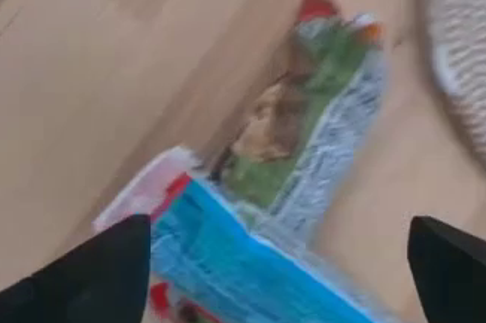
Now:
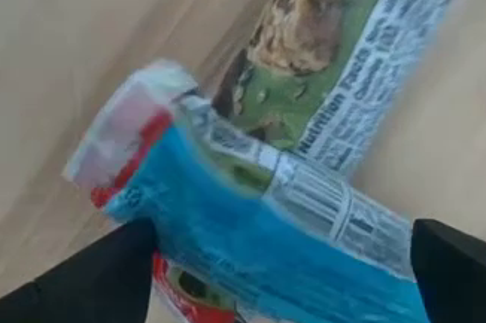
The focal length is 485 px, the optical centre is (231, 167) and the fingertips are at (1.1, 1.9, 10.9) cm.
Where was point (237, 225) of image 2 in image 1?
[233, 251]
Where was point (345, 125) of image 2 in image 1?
[302, 198]
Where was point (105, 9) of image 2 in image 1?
[134, 108]
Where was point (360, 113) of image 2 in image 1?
[313, 189]
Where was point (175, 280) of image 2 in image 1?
[175, 313]
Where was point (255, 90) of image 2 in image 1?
[237, 171]
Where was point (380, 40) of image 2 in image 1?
[327, 138]
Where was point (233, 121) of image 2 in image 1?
[225, 188]
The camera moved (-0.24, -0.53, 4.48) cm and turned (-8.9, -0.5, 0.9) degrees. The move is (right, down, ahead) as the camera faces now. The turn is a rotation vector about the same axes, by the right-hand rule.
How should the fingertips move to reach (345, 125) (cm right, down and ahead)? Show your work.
In image 1: (302, 198)
Lens distortion: small
Without the rotation = (302, 198) rotated by (8.9, 0.5, -0.9) degrees = (306, 121)
Shift in x = 306 - 345 = -39 px
Pixels from centre = 306 - 231 = 75 px
Depth = (focal length * move right - pixels from centre * move ahead) / shift = (485 * (-0.24) - 75 * 4.48) / (-39) = (-116.4 - 336) / (-39) = -452.4 / (-39) = 11.6 cm
Right of the camera = (x - centre x) * depth / focal length = (345 - 231) * 11.6 / 485 = 2.7 cm
Down from the camera = (y - centre y) * depth / focal length = (125 - 167) * 11.6 / 485 = -1.0 cm
Offset = (right, down, depth) - fingertips = (2.7, -1.0, 11.6) - (1.1, 1.9, 10.9) = (1.6, -2.9, 0.7) cm
Is that point where the fingertips would close? no
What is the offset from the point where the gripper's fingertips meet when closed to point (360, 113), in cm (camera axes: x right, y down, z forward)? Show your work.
In image 1: (313, 189)
Lens distortion: small
Without the rotation = (313, 189) rotated by (8.9, 0.5, -0.9) degrees = (318, 112)
Shift in x = 318 - 360 = -42 px
Pixels from centre = 318 - 231 = 87 px
Depth = (focal length * move right - pixels from centre * move ahead) / shift = (485 * (-0.24) - 87 * 4.48) / (-42) = (-116.4 - 389.76) / (-42) = -506.16 / (-42) = 12.1 cm
Right of the camera = (x - centre x) * depth / focal length = (360 - 231) * 12.1 / 485 = 3.2 cm
Down from the camera = (y - centre y) * depth / focal length = (113 - 167) * 12.1 / 485 = -1.3 cm
Offset = (right, down, depth) - fingertips = (3.2, -1.3, 12.1) - (1.1, 1.9, 10.9) = (2.1, -3.2, 1.2) cm
Is that point where the fingertips would close? no
